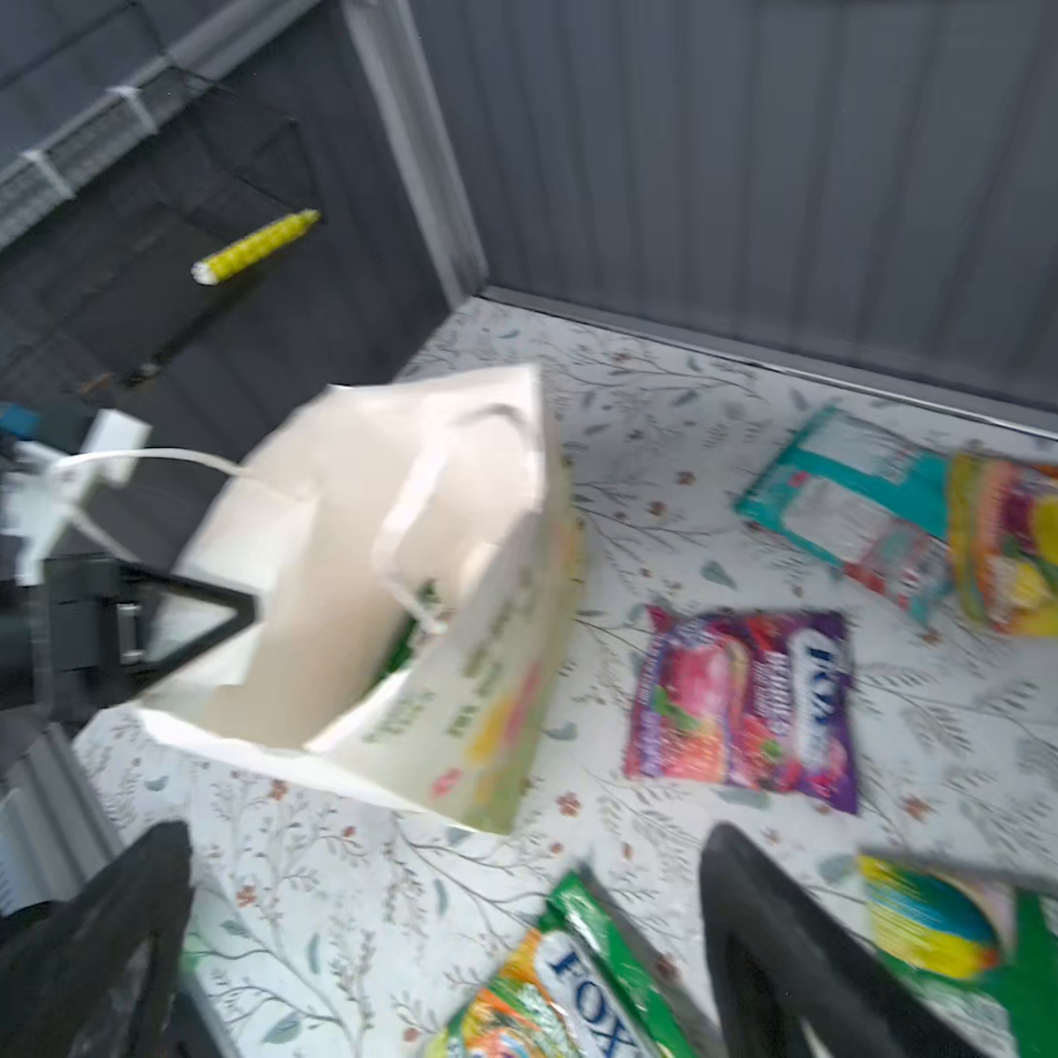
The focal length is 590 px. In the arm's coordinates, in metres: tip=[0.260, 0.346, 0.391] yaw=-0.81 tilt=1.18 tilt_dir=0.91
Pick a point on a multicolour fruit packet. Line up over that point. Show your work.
Multicolour fruit packet: pixel (737, 718)
Where the gripper would land: (631, 984)
Gap right in the image: about 0.099 m
Gap up in the image: about 0.133 m
Image right, in the arm's axes = (cos(yaw), sin(yaw)) = (cos(-0.81), sin(-0.81)) = (0.689, -0.724)
Image up, in the arm's axes = (-sin(yaw), cos(yaw)) = (0.724, 0.689)
Move = gap right * image right + gap up * image up = 0.099 * (0.689, -0.724) + 0.133 * (0.724, 0.689) = (0.165, 0.020) m
Goal = tip + move = (0.260, 0.346) + (0.165, 0.020) = (0.425, 0.366) m
Length of the move = sqrt(0.165^2 + 0.020^2) = 0.166 m
Lined up already (within 0.02 m)? 0.166 >= 0.02, so no
